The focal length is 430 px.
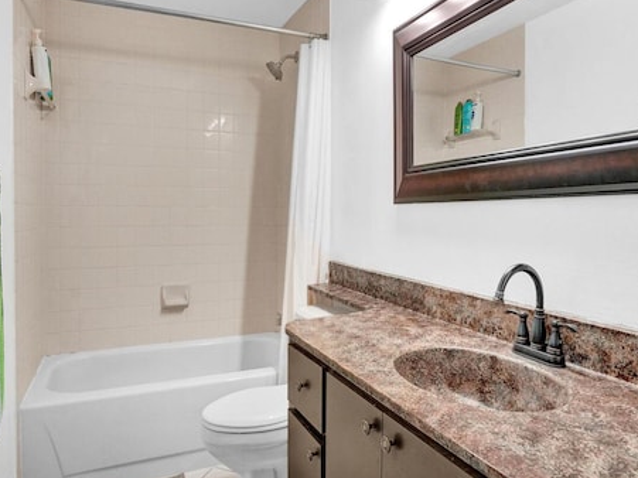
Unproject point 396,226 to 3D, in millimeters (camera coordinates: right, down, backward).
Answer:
(310, -50, -1741)

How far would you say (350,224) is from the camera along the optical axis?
2075 mm

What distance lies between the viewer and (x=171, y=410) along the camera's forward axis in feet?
6.96

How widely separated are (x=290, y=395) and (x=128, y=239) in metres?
1.79

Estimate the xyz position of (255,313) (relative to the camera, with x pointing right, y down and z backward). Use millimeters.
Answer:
(-454, 525, -3076)

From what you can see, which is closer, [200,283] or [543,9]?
[543,9]

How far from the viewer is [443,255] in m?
1.50

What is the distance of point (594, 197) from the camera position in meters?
1.02

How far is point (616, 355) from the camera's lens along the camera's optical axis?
0.97 metres

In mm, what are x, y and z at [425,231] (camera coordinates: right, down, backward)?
(386, -30, -1591)

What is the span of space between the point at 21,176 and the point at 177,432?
1.41 m

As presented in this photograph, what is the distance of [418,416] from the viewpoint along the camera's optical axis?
2.62 feet

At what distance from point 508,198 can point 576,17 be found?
1.55ft

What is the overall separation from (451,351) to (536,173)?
521 mm

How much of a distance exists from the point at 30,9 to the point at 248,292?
2018 millimetres

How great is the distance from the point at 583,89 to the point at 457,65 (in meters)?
0.47

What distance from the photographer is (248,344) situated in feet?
9.79

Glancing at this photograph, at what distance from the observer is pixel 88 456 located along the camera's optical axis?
1.98 metres

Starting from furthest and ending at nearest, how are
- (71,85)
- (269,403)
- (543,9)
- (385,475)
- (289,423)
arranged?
(71,85) > (269,403) > (289,423) > (543,9) > (385,475)

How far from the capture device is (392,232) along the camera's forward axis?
1766 mm

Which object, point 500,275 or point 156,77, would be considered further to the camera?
point 156,77

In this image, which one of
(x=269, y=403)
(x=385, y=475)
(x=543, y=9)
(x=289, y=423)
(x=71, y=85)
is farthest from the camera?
(x=71, y=85)

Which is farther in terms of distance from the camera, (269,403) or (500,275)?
(269,403)
